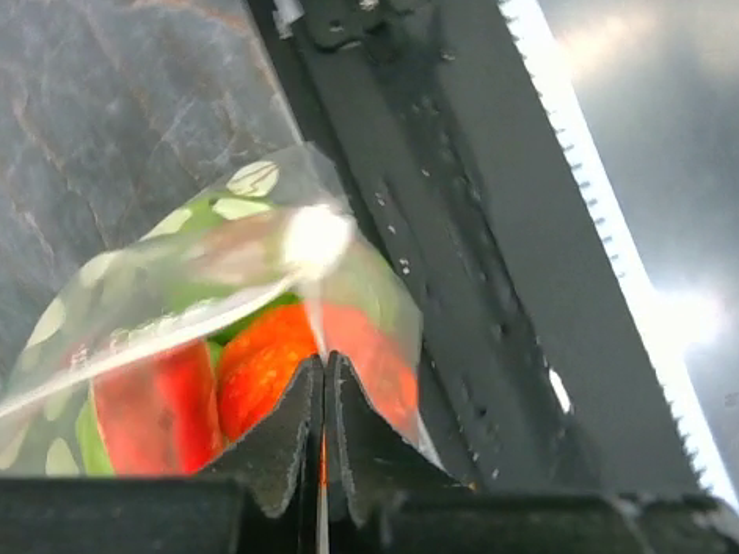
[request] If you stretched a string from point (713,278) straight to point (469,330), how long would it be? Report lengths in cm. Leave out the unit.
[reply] 13.3
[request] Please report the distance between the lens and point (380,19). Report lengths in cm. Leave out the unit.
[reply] 34.7
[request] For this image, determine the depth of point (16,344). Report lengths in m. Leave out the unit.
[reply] 0.388
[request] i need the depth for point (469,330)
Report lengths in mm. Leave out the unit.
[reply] 360
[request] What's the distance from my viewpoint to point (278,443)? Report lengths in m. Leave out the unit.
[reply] 0.091
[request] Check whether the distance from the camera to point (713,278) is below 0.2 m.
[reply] No
